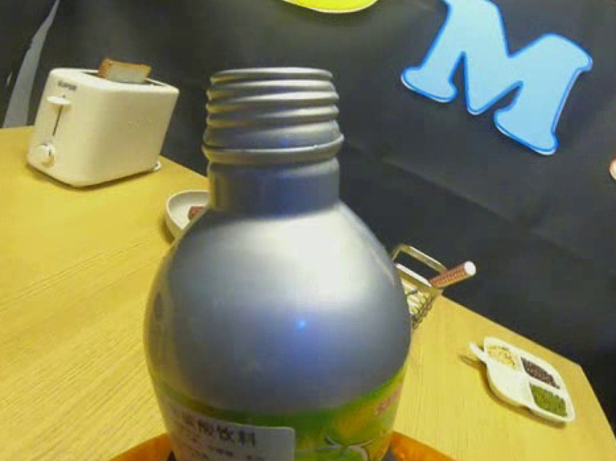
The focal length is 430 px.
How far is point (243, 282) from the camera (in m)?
0.08
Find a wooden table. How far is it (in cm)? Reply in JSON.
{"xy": [52, 303], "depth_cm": 36.0}
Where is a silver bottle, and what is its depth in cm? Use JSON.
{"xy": [276, 303], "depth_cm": 7.8}
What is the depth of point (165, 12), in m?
0.79
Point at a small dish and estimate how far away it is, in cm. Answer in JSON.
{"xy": [181, 206], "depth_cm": 60.3}
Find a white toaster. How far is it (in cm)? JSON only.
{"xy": [97, 123], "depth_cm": 54.4}
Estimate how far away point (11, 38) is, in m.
0.80
